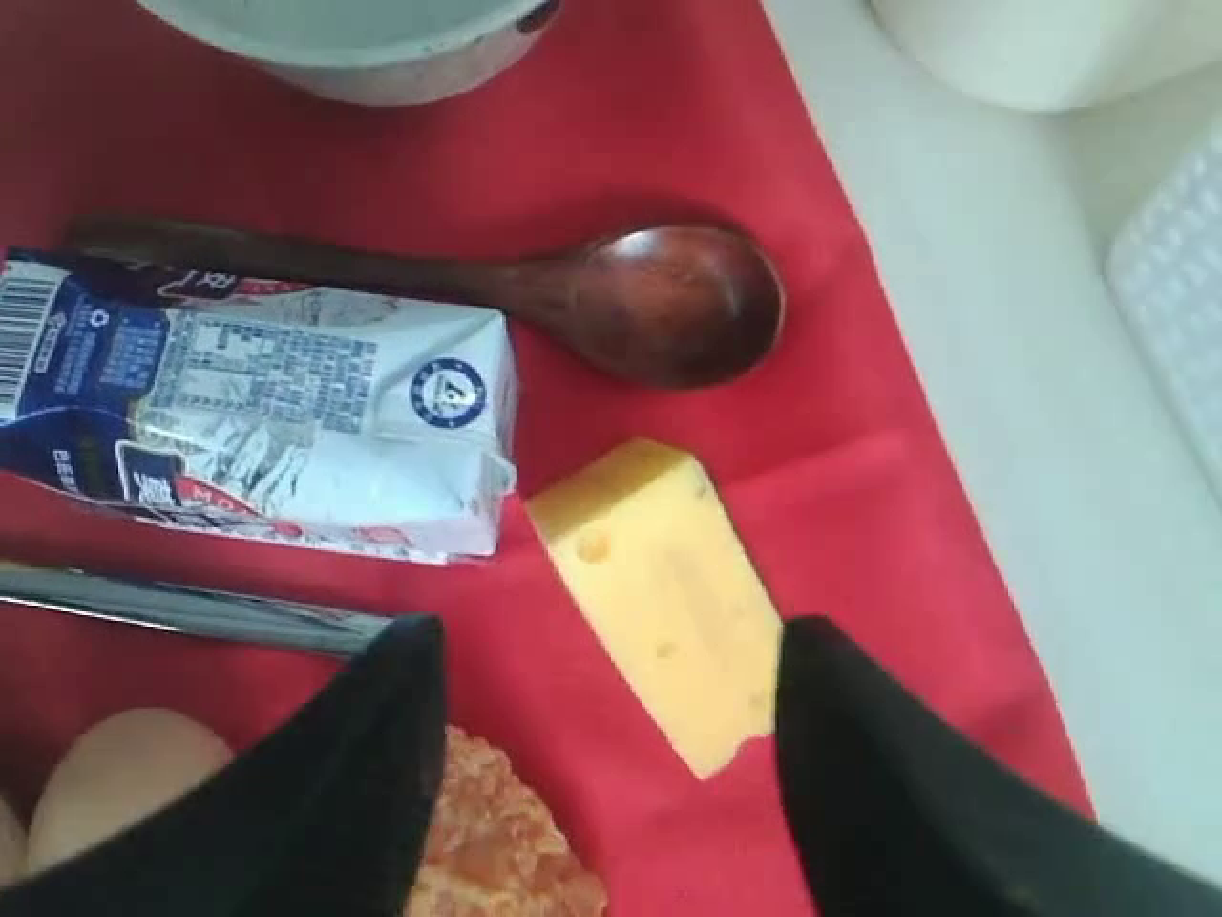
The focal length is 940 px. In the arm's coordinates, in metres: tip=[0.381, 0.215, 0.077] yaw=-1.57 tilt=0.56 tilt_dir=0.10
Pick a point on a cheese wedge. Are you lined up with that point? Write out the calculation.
Cheese wedge: pixel (659, 593)
Going straight down, the gripper lands at: (627, 660)
Gap right in the picture ≈ 0.006 m
Gap up in the picture ≈ 0.013 m
Picture right, in the arm's axes = (cos(yaw), sin(yaw)) = (cos(-1.57), sin(-1.57)) = (0.001, -1.000)
Picture up, in the arm's axes = (-sin(yaw), cos(yaw)) = (1.000, 0.001)
Move = gap right · picture right + gap up · picture up = 0.006 · (0.001, -1.000) + 0.013 · (1.000, 0.001) = (0.013, -0.006) m
Goal = tip + move = (0.381, 0.215) + (0.013, -0.006) = (0.394, 0.209) m
Distance to move = √(0.013² + (-0.006)²) = 0.014 m
Lined up (within 0.02 m)? 0.014 < 0.02, so yes
